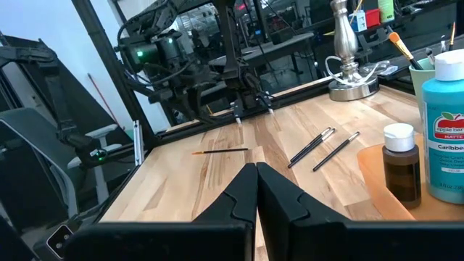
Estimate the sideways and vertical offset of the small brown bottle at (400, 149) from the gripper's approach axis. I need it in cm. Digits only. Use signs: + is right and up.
[+16.2, -5.0]

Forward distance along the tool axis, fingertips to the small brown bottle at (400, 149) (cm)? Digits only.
12.8

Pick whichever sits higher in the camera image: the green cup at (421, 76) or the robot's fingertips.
the green cup at (421, 76)

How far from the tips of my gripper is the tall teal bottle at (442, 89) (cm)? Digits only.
22.0

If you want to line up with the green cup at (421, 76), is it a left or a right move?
right

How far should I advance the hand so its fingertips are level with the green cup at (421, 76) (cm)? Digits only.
27.3

